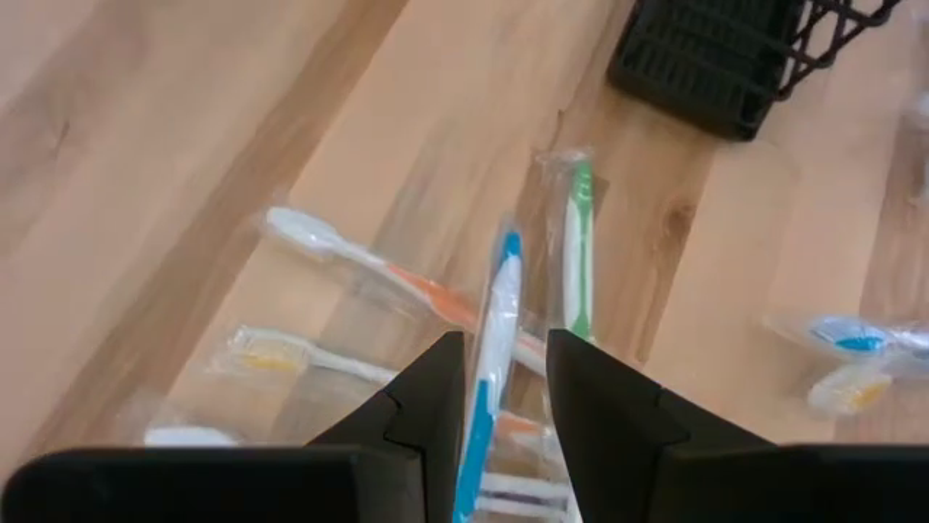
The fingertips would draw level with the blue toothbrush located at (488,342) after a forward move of 78 millimeters.
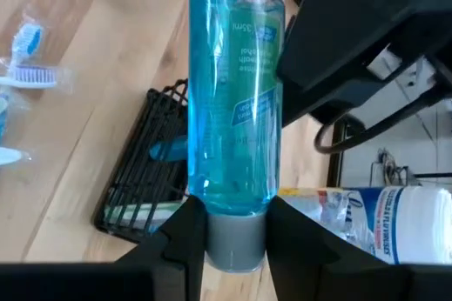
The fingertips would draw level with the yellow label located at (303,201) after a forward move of 217 millimeters.
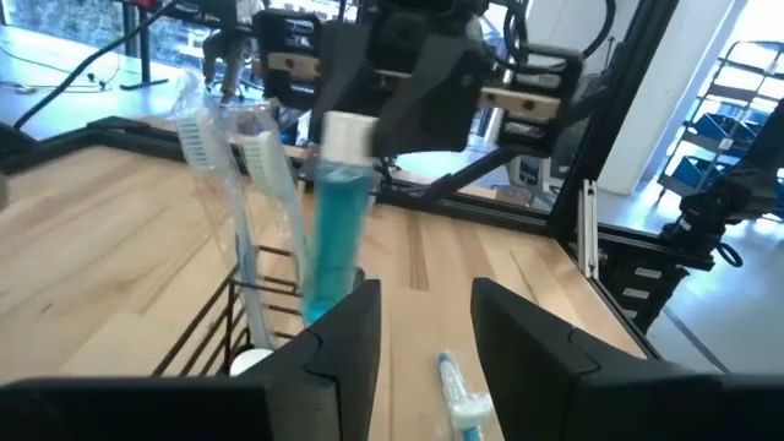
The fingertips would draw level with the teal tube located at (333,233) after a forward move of 65 millimeters.
